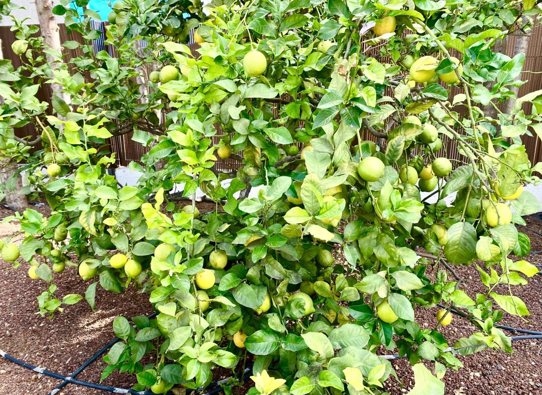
Q1. What's the minimum gripper opening that fits around the green leaf at 262,342?
A1. 0.06 metres wide.

Q2. How much distance separates the camera from the black irrigation hose at 91,361?
A2. The depth is 1.79 metres.

Q3. How big is the green leaf at 262,342 along its longest side?
A3. I'd say 0.08 metres.

Q4. What distance separates the black irrigation hose at 91,361 from the green leaf at 262,342?
A4. About 0.97 metres, straight-line.

Q5. The green leaf at 262,342 — depth?
A5. I'd say 1.10 metres.

